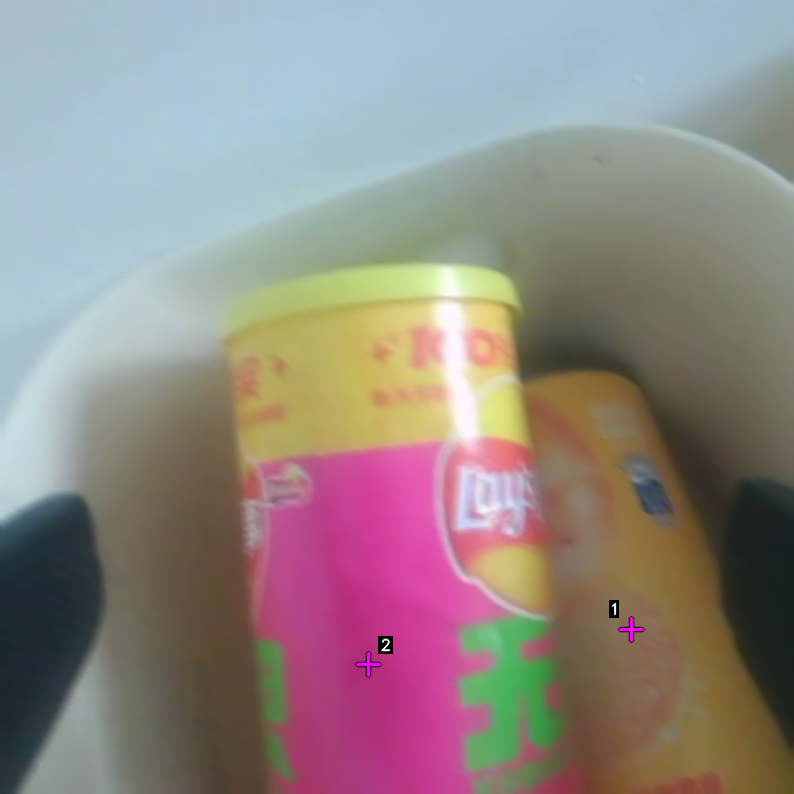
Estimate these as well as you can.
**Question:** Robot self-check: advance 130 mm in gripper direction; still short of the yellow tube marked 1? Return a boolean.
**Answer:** False

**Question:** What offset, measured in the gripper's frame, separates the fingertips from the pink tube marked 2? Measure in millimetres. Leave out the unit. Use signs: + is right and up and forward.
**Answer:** -10, -34, +21

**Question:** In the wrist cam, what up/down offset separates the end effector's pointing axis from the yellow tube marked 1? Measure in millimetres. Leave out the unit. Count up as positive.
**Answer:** -58

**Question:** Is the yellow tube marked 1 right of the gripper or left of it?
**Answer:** right

